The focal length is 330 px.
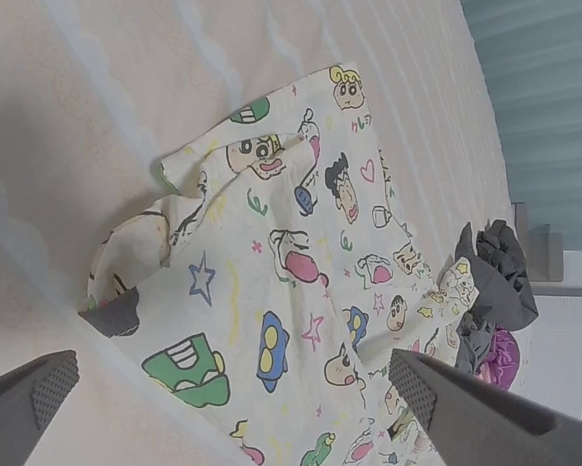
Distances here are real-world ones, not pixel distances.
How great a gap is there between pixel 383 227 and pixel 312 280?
0.535ft

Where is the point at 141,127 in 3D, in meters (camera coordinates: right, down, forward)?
(-0.075, -0.053, 0.152)

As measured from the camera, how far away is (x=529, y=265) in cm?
173.7

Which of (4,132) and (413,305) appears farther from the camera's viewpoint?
(413,305)

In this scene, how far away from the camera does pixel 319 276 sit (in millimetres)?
221

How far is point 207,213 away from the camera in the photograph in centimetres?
16.6

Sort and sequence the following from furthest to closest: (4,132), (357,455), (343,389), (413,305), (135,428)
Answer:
(413,305), (357,455), (343,389), (135,428), (4,132)

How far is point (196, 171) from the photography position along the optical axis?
0.547 feet

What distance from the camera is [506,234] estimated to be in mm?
792

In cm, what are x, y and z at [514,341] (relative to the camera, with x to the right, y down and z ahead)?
(58.2, 28.7, 78.8)

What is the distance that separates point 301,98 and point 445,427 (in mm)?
233

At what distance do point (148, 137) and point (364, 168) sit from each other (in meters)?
0.223

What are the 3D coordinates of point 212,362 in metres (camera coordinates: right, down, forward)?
(-0.037, 0.064, 0.156)

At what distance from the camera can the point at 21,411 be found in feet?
0.193

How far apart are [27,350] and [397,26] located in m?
0.554

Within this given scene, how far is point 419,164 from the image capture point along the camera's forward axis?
458mm

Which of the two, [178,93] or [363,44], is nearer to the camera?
[178,93]

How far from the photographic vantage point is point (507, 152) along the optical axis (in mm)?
1549

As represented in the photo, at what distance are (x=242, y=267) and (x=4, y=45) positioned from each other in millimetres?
162

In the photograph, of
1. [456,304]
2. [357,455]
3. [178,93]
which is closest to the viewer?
[178,93]

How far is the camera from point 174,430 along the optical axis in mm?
166

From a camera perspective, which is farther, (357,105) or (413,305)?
(413,305)

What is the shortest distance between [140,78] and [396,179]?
0.317 m
